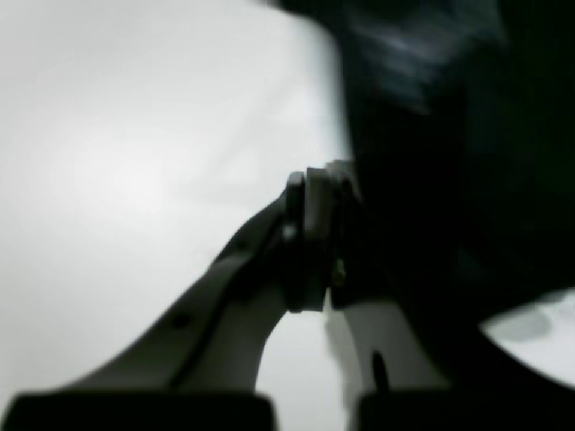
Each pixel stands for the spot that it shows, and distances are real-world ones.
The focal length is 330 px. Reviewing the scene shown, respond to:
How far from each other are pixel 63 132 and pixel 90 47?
0.054 m

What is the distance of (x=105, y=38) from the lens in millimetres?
173

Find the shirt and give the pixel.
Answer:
[520, 150]

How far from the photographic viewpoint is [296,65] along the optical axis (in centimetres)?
14.2

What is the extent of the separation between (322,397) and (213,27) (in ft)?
0.658

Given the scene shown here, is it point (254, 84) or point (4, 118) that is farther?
point (4, 118)

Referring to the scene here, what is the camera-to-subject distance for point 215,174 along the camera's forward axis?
0.567ft

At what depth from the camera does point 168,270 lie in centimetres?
20.5

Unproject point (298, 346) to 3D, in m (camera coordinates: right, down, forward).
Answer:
(0.007, 0.074, 0.183)

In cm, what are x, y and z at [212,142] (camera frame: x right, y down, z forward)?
(-3.7, -3.7, 16.8)

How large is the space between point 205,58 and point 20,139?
0.474 ft

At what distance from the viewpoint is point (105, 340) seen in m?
0.243

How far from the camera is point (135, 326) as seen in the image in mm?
227

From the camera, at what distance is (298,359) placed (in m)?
0.186

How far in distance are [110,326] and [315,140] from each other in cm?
19.9

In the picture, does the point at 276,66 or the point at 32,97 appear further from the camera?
the point at 32,97

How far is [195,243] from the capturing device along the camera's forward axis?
19.1cm
